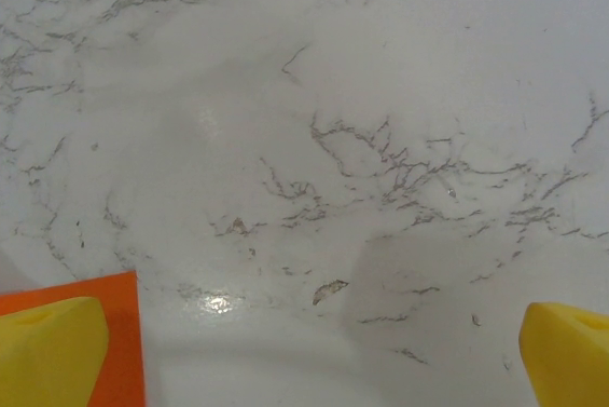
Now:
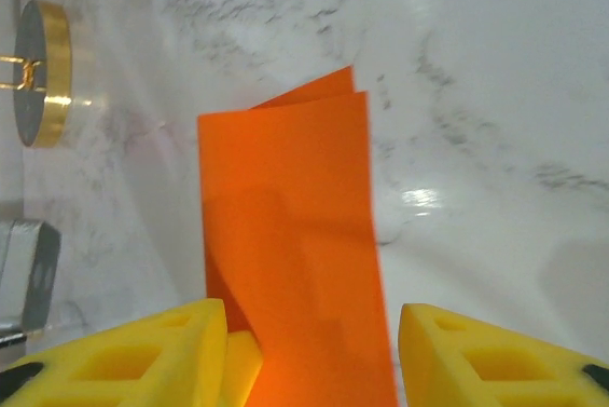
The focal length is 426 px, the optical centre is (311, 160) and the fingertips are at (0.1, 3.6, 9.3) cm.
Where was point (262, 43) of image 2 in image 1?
out of view
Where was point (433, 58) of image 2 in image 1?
[113, 209]
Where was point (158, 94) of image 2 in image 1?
out of view
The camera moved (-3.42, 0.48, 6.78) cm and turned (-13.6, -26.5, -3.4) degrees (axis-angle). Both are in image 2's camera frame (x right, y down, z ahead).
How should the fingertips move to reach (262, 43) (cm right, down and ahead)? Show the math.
In image 1: out of view, so can't triangulate
Estimated depth ≈ 20.0 cm
Right of the camera = (x - centre x) × depth / focal length = (262 - 311) × 20.0 / 426 = -2.3 cm
Down from the camera = (y - centre y) × depth / focal length = (43 - 160) × 20.0 / 426 = -5.5 cm
From the fingertips = (right, down, depth) - fingertips = (-2.3, -5.5, 20.0) - (0.1, 3.6, 9.3) = (-2.4, -9.1, 10.7) cm
Would the fingertips close on that exact spot? no
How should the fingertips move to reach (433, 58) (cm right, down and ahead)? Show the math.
In image 1: (113, 209)
Lens distortion: small
Corrected for the turn = (113, 209) rotated by (13.6, 26.5, 3.4) degrees = (324, 101)
Parallax in x = 324 - 433 = -109 px
Pixels from centre = 324 - 311 = 13 px
Depth = (focal length × move right - pixels from centre × move ahead) / parallax = (426 × (-3.42) - 13 × 6.78) / (-109) = (-1456.92 - 88.14) / (-109) = -1545.06 / (-109) = 14.2 cm
Right of the camera = (x - centre x) × depth / focal length = (433 - 311) × 14.2 / 426 = 4.1 cm
Down from the camera = (y - centre y) × depth / focal length = (58 - 160) × 14.2 / 426 = -3.4 cm
From the fingertips = (right, down, depth) - fingertips = (4.1, -3.4, 14.2) - (0.1, 3.6, 9.3) = (4.0, -7.0, 4.9) cm
Would the fingertips close on that exact spot? no
